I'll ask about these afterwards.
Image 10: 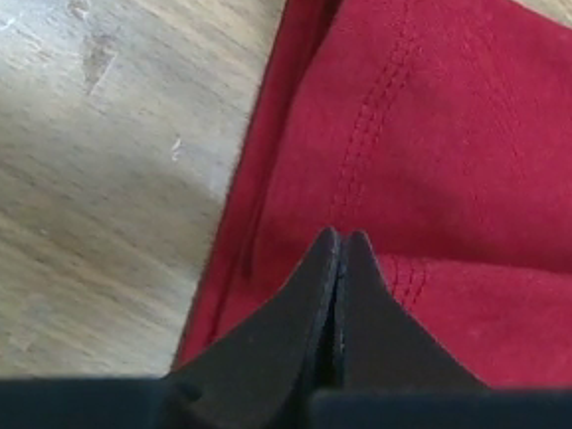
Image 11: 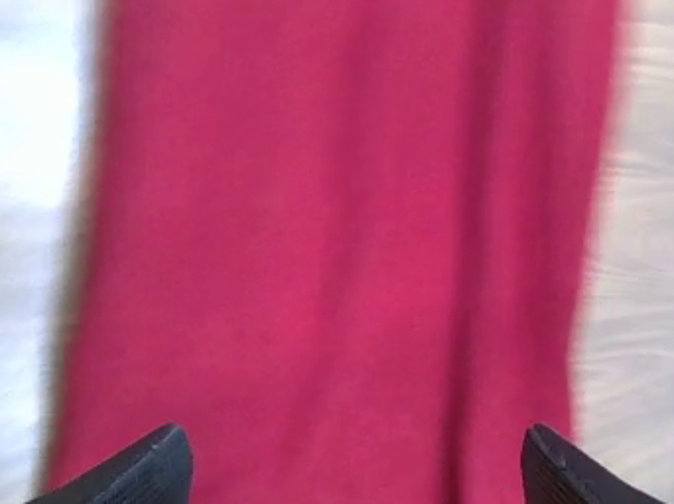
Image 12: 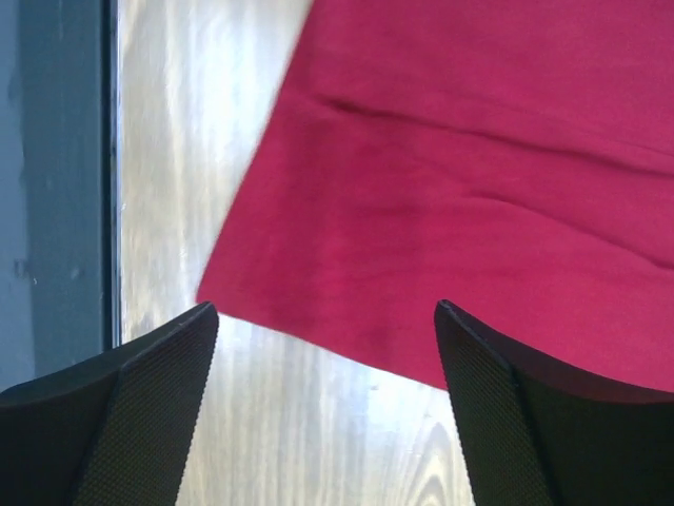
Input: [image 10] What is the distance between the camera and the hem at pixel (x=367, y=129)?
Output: About 19.2 cm.
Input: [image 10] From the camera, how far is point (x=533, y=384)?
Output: About 22.7 cm.
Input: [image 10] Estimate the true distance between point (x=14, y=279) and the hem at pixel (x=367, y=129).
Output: About 8.7 cm.
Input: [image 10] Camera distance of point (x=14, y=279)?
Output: About 17.3 cm.
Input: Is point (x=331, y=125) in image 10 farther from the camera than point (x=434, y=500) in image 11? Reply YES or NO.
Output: NO.
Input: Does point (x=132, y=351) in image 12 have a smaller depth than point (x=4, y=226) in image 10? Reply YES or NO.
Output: YES.
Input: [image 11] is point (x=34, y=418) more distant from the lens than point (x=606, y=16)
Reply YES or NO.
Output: NO.
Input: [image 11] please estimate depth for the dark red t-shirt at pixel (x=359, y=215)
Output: About 30.2 cm.
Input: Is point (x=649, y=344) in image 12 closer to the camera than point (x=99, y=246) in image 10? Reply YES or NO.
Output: NO.
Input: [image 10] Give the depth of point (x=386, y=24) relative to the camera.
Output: About 18.8 cm.
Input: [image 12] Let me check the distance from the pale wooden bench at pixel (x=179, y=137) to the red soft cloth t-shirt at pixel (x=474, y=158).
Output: About 15.2 cm.
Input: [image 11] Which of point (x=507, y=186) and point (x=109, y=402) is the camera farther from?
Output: Point (x=507, y=186).
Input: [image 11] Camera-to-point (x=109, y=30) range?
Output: About 24.2 cm.
